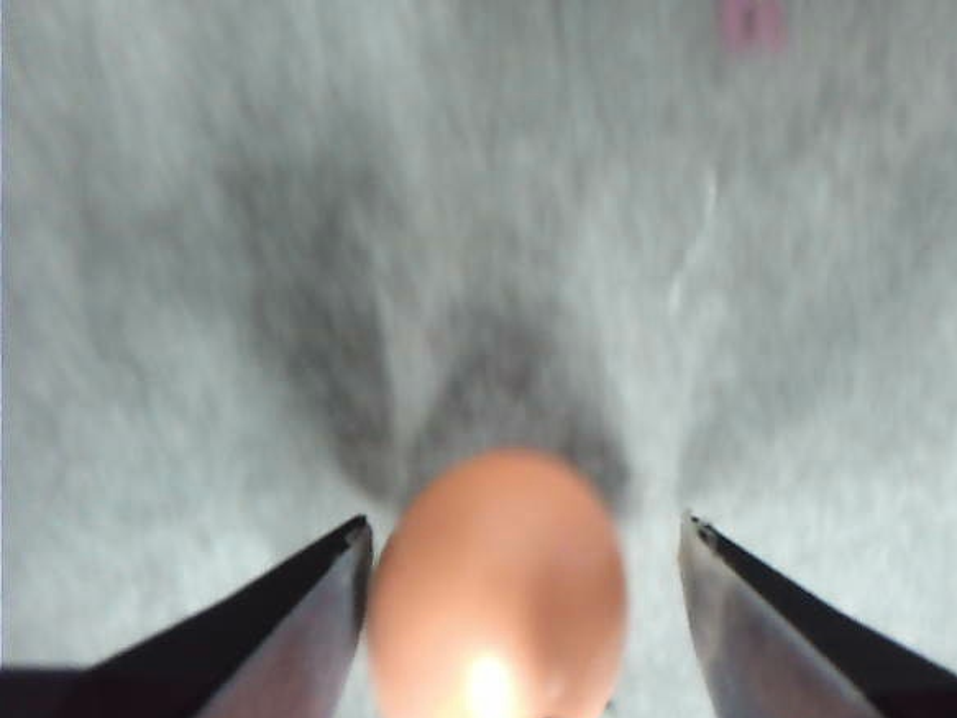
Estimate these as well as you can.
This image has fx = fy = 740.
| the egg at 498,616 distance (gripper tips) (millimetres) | 32 |
